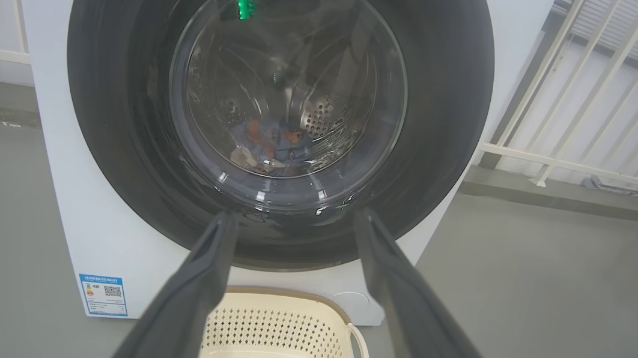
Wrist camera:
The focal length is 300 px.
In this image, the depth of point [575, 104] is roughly 1261 millimeters.
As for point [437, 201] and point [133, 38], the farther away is point [437, 201].
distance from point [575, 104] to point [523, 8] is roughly 1264 millimeters
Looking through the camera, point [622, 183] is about 1439 millimeters away.
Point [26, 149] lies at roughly 854 millimeters from the camera.
